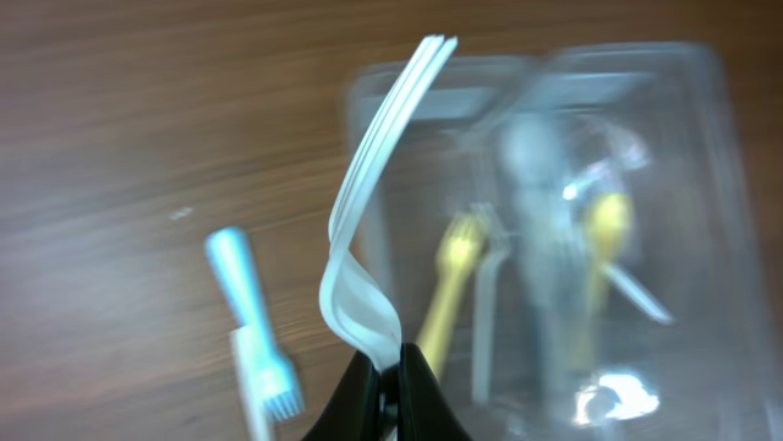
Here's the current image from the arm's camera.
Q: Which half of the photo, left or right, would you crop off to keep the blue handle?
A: right
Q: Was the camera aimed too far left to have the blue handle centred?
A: no
